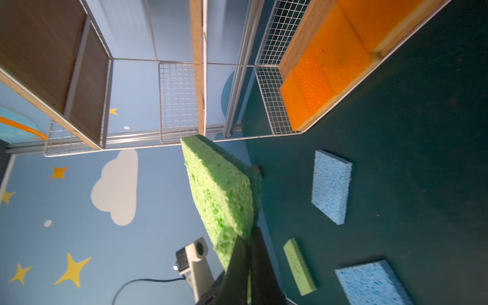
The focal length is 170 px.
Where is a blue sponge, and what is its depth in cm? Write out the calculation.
Location: (333, 168)
Edges: (326, 215), (334, 155)
Apparent size = √((334 - 326)² + (215 - 155)²) = 61 px
True size ≈ 12.2 cm
Depth = focal length · true size / apparent size = 170 · 12.2 / 61 = 34.0 cm
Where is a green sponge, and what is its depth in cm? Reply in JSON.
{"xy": [300, 271], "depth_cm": 45.6}
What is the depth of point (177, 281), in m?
0.62
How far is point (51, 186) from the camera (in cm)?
65.5
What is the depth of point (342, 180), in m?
0.31
